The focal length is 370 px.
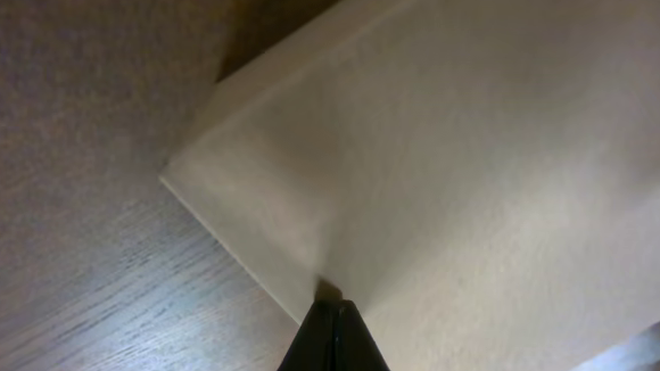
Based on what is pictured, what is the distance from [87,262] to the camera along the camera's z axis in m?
0.191

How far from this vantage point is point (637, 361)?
315 mm

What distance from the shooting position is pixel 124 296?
0.664 feet

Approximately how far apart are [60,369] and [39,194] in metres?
0.113

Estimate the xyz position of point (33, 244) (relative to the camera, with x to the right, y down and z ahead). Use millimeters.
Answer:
(-144, 29, 182)

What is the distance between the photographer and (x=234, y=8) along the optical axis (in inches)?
6.07

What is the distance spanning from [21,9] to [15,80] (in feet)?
0.091

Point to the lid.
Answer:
[487,151]

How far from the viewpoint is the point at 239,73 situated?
15.9 centimetres

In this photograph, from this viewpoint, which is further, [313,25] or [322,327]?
[313,25]

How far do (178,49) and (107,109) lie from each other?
41 millimetres

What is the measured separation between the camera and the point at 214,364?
23.4 cm

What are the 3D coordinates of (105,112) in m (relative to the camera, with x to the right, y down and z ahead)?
(-0.098, -0.032, 0.163)

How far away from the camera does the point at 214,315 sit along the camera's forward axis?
0.218 meters

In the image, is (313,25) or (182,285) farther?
(182,285)

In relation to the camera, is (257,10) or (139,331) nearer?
(257,10)

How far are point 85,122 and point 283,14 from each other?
98 mm

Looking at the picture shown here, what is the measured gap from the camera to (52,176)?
17.0cm
